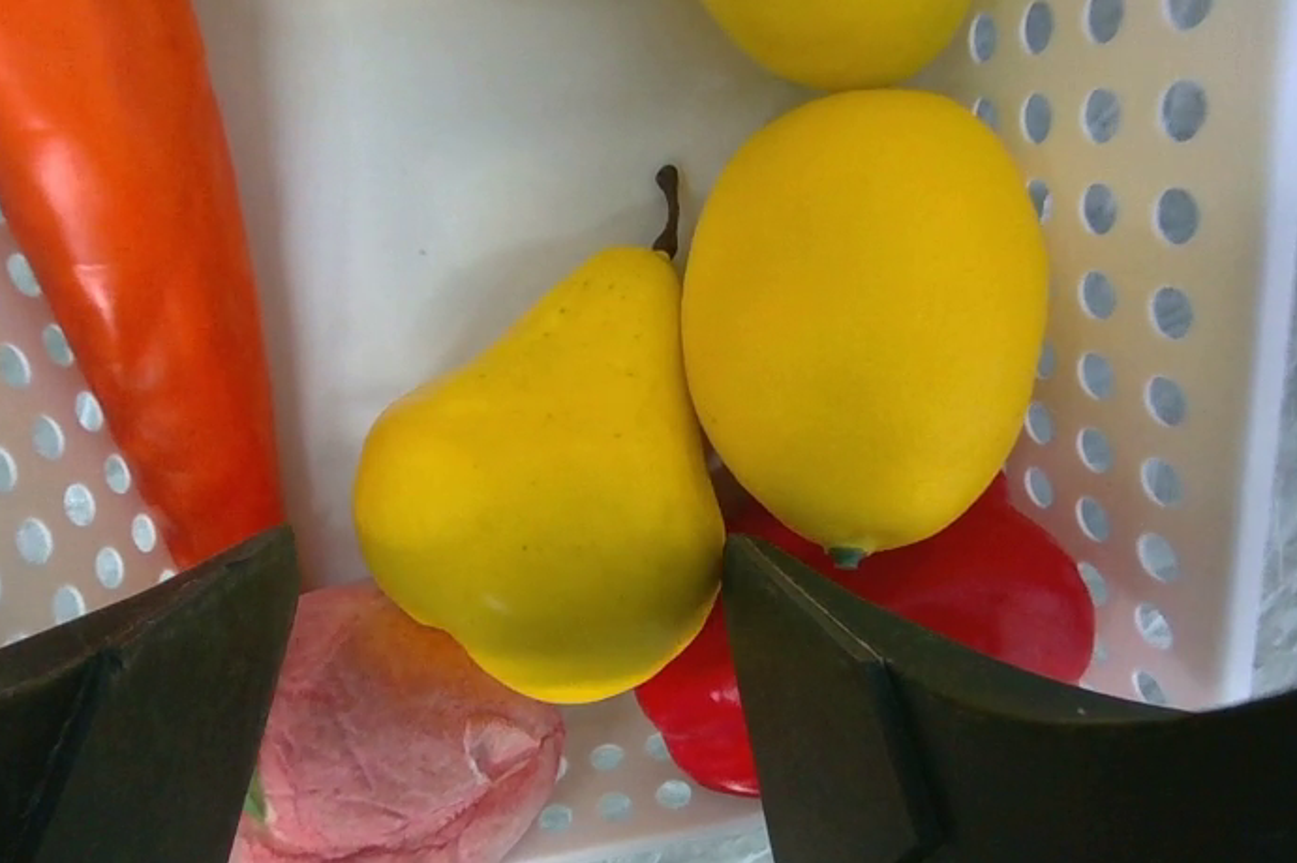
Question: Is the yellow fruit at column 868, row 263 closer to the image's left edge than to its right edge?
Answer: no

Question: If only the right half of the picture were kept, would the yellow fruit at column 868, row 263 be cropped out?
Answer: no

